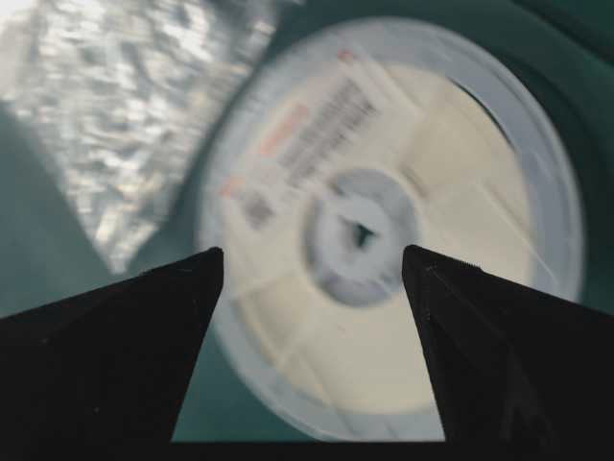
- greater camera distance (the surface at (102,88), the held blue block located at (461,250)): not in the image
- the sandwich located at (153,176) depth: not in this picture
